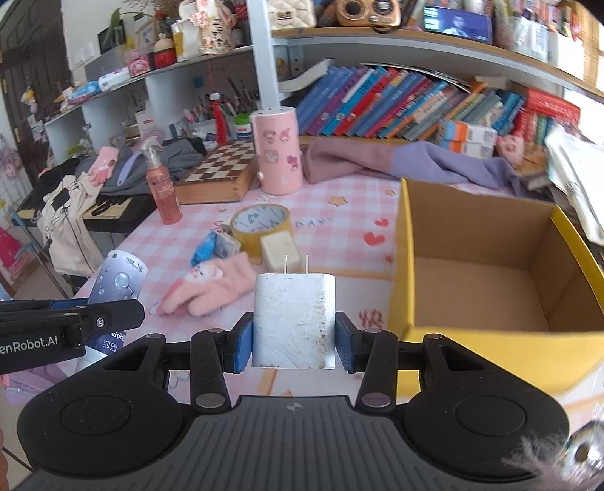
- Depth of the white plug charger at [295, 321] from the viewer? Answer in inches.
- 5.0 inches.
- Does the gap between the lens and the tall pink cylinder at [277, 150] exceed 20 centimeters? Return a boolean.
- True
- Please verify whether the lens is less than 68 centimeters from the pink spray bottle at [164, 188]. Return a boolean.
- True
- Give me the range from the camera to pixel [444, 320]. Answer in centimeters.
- 29.1 centimeters.
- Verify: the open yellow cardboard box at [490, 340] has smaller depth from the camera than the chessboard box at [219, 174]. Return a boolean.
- True
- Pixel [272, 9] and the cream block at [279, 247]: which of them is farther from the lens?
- Pixel [272, 9].
